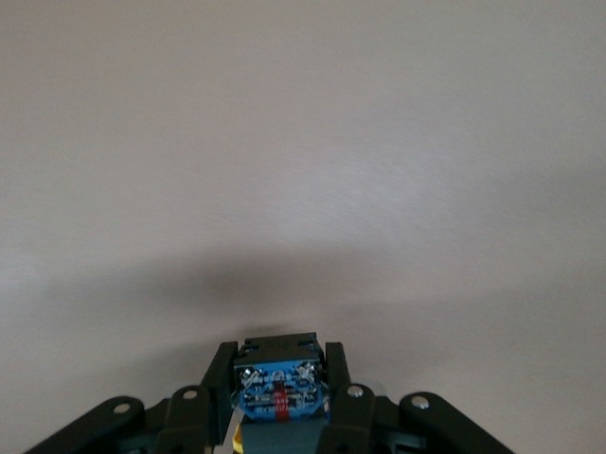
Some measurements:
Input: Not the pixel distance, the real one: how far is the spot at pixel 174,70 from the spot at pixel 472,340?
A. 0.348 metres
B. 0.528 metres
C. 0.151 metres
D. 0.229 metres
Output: D. 0.229 metres
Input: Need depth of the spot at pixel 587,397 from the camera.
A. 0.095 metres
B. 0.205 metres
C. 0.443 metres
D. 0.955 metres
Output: B. 0.205 metres
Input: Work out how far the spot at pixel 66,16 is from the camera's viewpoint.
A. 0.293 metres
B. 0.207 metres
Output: B. 0.207 metres
